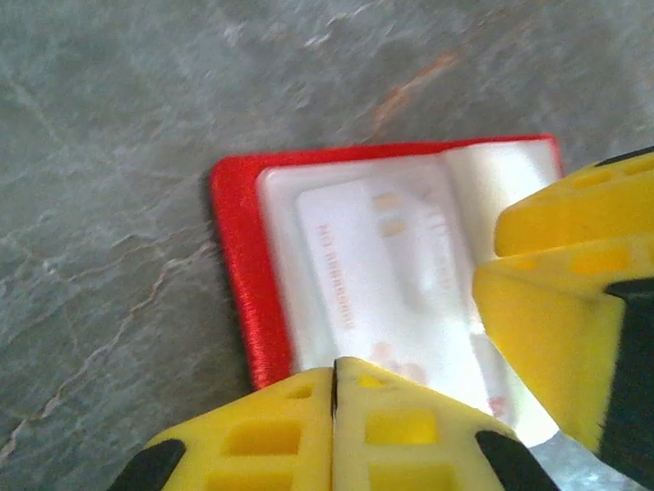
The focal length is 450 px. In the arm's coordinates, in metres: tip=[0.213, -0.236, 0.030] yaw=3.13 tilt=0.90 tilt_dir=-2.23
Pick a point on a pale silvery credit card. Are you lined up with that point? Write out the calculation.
Pale silvery credit card: pixel (359, 273)
Spot straight below the gripper: (288, 373)
Error right in the image: about 0.015 m
Error up in the image: about 0.025 m
Image right, in the arm's axes = (cos(yaw), sin(yaw)) = (cos(3.13), sin(3.13)) = (-1.000, 0.012)
Image up, in the arm's axes = (-sin(yaw), cos(yaw)) = (-0.012, -1.000)
Move = error right * image right + error up * image up = 0.015 * (-1.000, 0.012) + 0.025 * (-0.012, -1.000) = (-0.015, -0.025) m
Goal = tip + move = (0.213, -0.236) + (-0.015, -0.025) = (0.198, -0.261) m
Length of the move = sqrt((-0.015)^2 + (-0.025)^2) = 0.029 m
Lined up (within 0.02 m)? 0.029 >= 0.02, so no
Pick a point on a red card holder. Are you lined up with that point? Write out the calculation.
Red card holder: pixel (236, 250)
Spot straight below the gripper: (288, 373)
Error right in the image: about -0.016 m
Error up in the image: about 0.029 m
Image right, in the arm's axes = (cos(yaw), sin(yaw)) = (cos(3.13), sin(3.13)) = (-1.000, 0.012)
Image up, in the arm's axes = (-sin(yaw), cos(yaw)) = (-0.012, -1.000)
Move = error right * image right + error up * image up = -0.016 * (-1.000, 0.012) + 0.029 * (-0.012, -1.000) = (0.016, -0.029) m
Goal = tip + move = (0.213, -0.236) + (0.016, -0.029) = (0.229, -0.265) m
Length of the move = sqrt(0.016^2 + (-0.029)^2) = 0.033 m
Lined up (within 0.02 m)? 0.033 >= 0.02, so no
